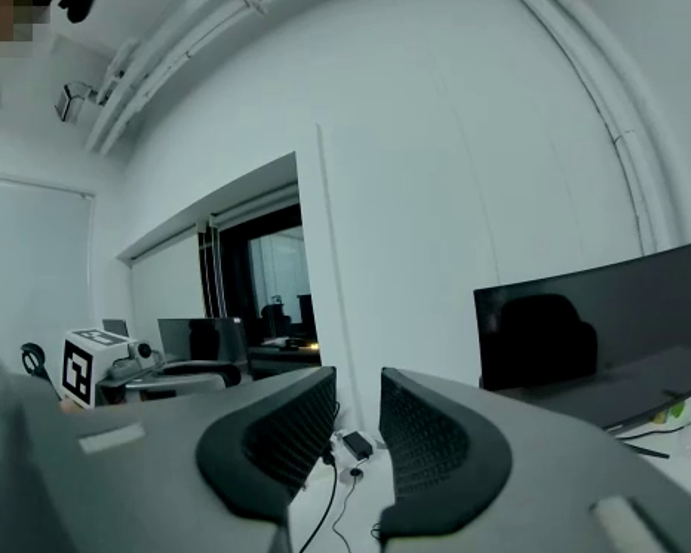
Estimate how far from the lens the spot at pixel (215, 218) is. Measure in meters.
1.175 meters, roughly.

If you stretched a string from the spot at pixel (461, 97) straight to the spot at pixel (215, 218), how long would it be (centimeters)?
It comes to 131.0 centimeters.

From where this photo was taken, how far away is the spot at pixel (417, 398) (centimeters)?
Close to 7.7 centimeters.

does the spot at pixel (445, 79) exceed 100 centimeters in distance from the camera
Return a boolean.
false

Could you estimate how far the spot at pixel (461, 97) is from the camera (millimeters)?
557 millimeters, roughly.

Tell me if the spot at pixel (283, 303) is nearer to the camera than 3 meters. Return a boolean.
true

